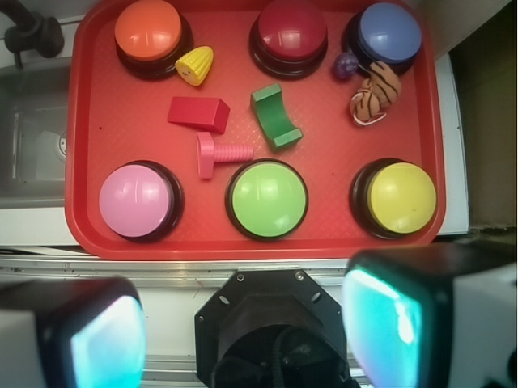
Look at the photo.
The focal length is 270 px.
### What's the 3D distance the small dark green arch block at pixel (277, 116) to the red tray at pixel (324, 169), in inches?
That's roughly 3.0 inches.

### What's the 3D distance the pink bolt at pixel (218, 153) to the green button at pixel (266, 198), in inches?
That's roughly 2.6 inches.

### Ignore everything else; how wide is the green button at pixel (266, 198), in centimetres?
Something like 8.2 centimetres.

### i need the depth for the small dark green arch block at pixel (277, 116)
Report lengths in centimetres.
Roughly 28.3 centimetres.

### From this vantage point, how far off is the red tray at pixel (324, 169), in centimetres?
About 29.2 centimetres from the camera.

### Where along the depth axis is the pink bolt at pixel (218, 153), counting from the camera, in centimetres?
It's 26.9 centimetres away.

